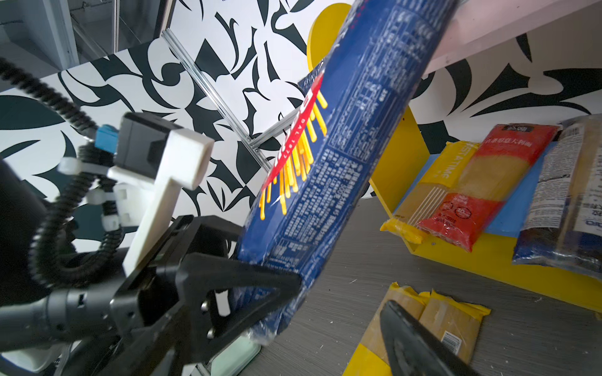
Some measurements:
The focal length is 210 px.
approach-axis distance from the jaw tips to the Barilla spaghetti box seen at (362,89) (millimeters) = 55
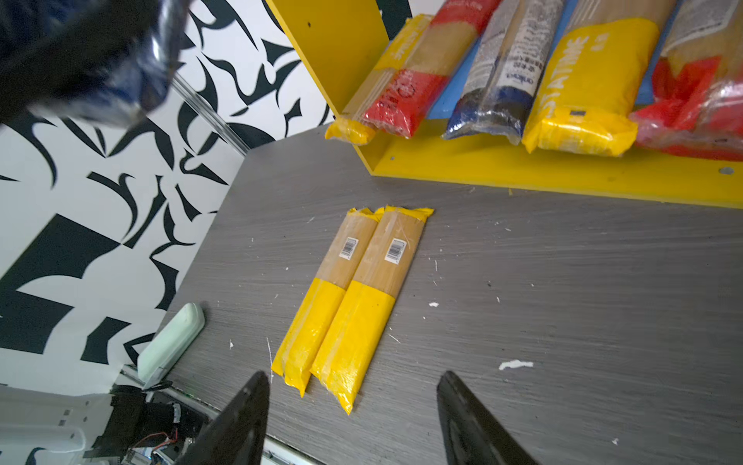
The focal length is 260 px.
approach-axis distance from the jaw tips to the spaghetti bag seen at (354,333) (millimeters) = 222
